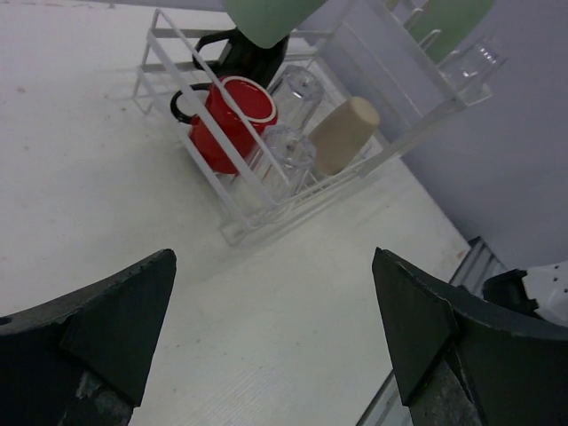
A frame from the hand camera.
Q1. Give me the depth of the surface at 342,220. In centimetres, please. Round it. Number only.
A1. 58

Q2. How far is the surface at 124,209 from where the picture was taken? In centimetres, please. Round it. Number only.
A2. 39

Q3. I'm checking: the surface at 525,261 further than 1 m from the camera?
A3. No

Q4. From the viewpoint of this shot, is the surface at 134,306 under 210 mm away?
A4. Yes

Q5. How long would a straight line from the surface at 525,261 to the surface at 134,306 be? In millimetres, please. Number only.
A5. 854

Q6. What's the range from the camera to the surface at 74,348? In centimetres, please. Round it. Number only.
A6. 8

